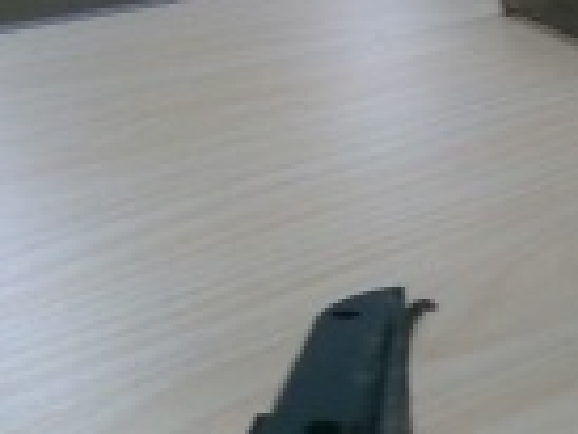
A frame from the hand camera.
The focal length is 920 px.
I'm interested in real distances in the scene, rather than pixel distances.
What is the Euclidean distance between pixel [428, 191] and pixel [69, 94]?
20.3 cm
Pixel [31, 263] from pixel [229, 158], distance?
9.8 cm
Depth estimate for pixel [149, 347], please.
27.4 cm
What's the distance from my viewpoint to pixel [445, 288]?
28.7 cm
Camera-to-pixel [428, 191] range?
34.9 cm
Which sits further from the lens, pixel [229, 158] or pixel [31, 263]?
pixel [229, 158]
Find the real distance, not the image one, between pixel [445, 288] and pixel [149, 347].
9.0 cm
